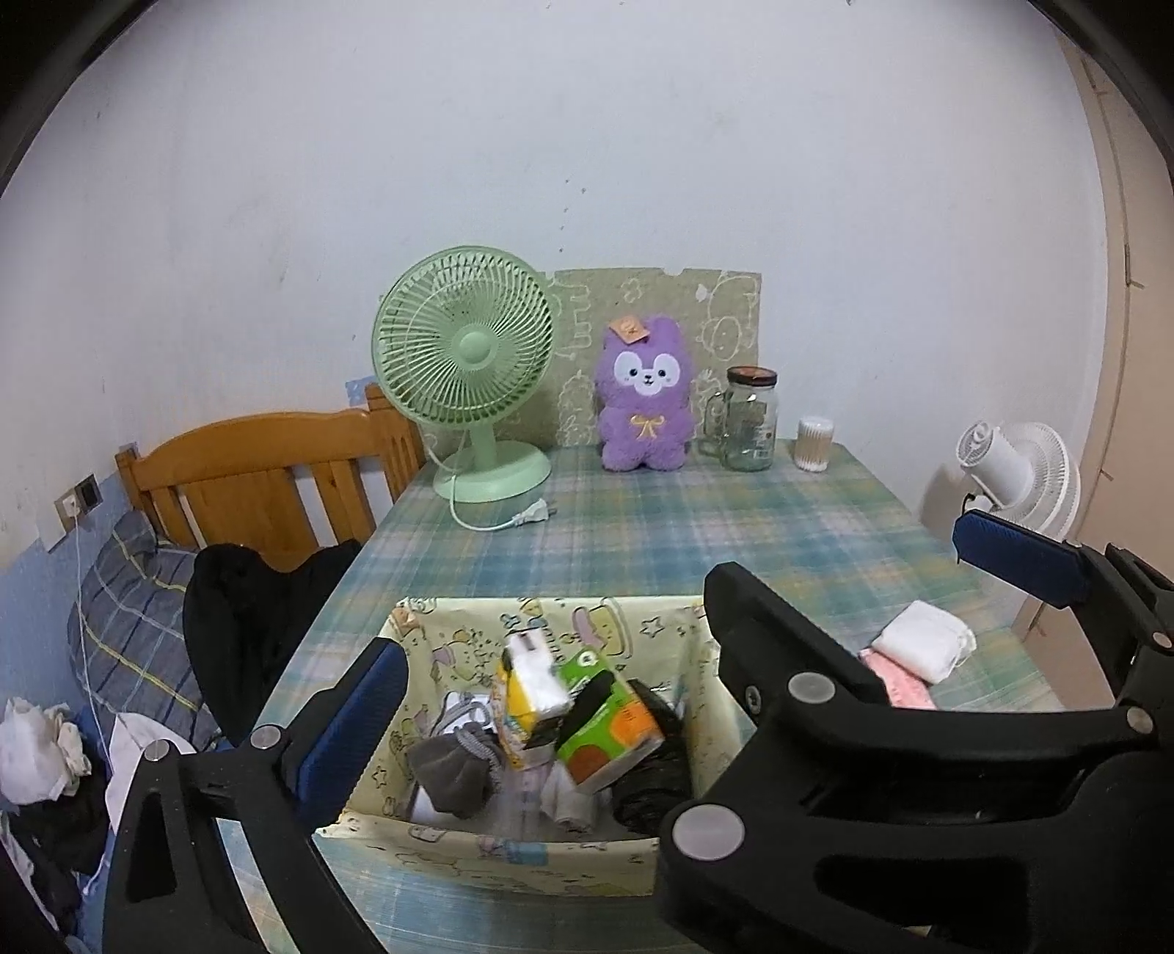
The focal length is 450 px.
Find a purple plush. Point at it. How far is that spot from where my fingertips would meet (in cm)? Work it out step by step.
Where the fingertips would meet: at (590, 631), depth ≈ 13.1 cm
Purple plush: at (646, 419), depth ≈ 59.9 cm
Ahead = object depth - fingertip depth = 59.9 - 13.1 = 46.8 cm
Right of the fingertips ≈ 7.4 cm
Down from the fingertips ≈ -16.2 cm
Straight-line distance = sqrt(ahead^2 + right^2 + down^2) = sqrt(46.8^2 + 7.4^2 + (-16.2)^2) = 50.1 cm
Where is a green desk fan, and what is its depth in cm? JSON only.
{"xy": [462, 339], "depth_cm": 43.8}
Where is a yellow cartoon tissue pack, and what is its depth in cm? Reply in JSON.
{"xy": [527, 697], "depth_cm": 19.9}
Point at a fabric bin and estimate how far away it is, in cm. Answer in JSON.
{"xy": [658, 641], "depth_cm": 26.9}
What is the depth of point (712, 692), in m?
0.206
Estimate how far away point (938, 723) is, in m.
0.047
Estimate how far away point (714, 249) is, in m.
0.571
